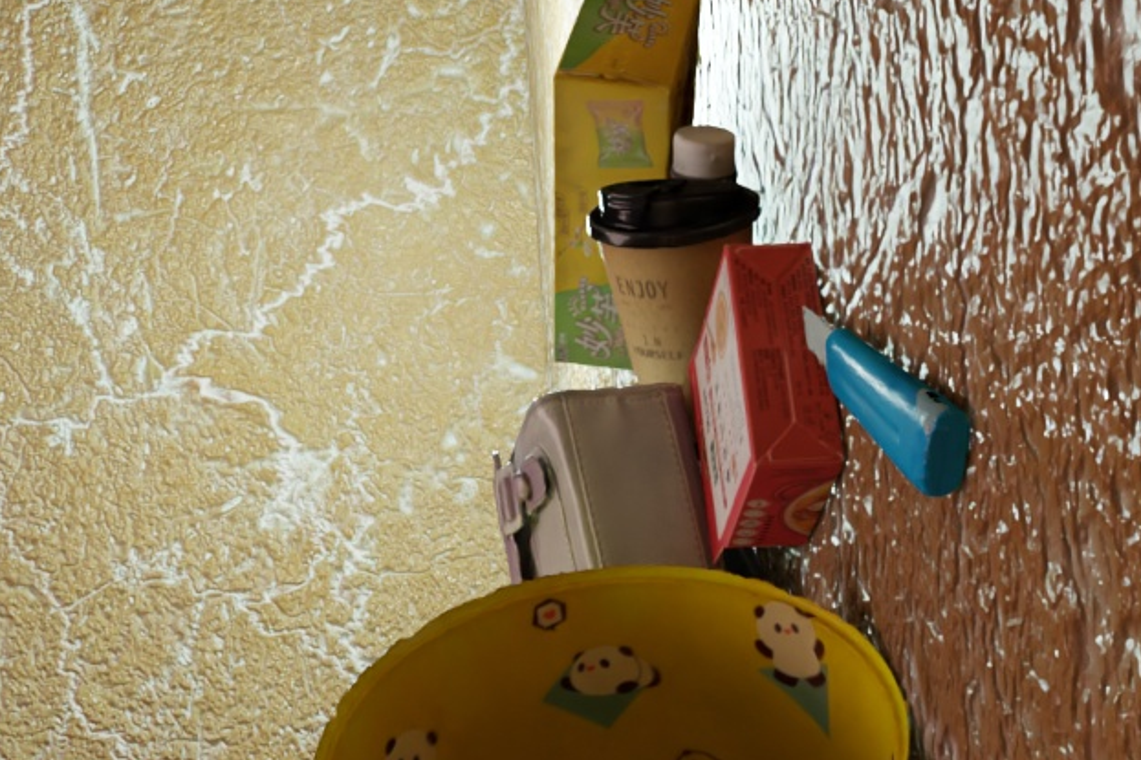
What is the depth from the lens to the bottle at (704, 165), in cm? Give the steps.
Opposite edges: (679, 128), (686, 383)
Physical size across the view ≈ 15.0 cm
Size in pixels = sqrt((686 - 679)^2 + (383 - 128)^2) = 255 px
Focal length ≈ 1680 px
Distance from the camera = focal length * physical size / size in pixels = 1680 * 15.0 / 255 = 98.8 cm
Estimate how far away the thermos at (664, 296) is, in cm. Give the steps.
Opposite edges: (673, 177), (673, 386)
Physical size across the view ≈ 11.3 cm
Size in pixels = 386 - 177 = 209 px
Distance from the camera = focal length * physical size / size in pixels = 1680 * 11.3 / 209 = 90.8 cm
